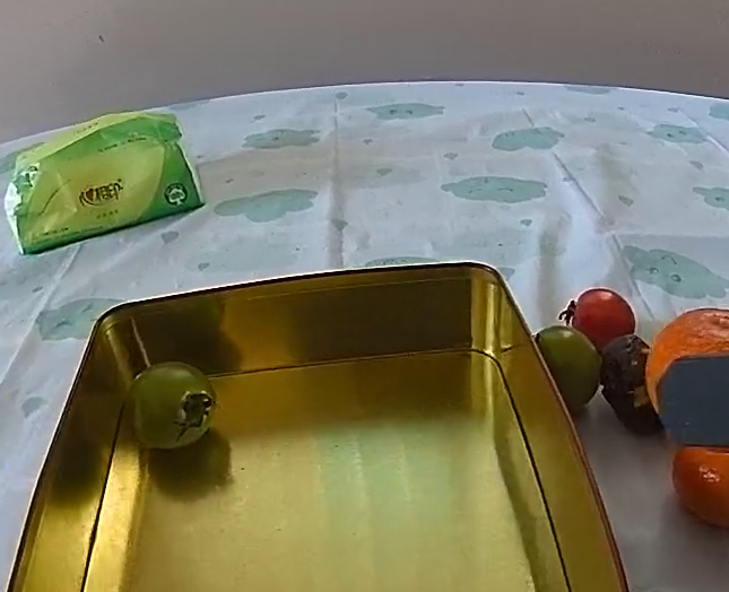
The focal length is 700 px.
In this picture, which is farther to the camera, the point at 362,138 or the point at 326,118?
the point at 326,118

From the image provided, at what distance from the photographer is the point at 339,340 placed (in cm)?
31.6

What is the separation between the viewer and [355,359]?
0.323m

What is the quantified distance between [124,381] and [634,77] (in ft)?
2.729

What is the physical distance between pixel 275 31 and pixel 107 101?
256 mm

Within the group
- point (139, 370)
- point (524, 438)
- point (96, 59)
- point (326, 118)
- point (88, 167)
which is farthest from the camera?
point (96, 59)

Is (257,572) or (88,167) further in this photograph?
(88,167)

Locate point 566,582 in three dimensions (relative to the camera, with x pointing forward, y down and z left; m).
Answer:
(0.216, 0.092, -0.072)

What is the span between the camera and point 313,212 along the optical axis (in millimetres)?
461

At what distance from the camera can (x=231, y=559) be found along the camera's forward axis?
0.235 m

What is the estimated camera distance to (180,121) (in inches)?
26.13

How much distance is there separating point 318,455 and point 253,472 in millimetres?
27

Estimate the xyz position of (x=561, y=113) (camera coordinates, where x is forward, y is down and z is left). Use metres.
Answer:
(0.609, -0.172, -0.182)

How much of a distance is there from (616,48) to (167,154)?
2.198 feet

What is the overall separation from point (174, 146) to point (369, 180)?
5.38 inches

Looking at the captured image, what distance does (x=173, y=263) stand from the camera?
42.2 cm

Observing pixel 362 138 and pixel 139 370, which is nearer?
pixel 139 370

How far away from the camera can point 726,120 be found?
621 millimetres

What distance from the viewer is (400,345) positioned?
320 mm

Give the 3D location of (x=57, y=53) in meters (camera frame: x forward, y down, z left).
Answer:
(0.879, -0.365, 0.403)

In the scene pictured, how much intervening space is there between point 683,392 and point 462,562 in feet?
0.412

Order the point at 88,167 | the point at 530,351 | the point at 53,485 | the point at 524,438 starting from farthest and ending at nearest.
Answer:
the point at 88,167 > the point at 524,438 > the point at 530,351 > the point at 53,485

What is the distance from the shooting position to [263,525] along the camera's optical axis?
0.814 ft
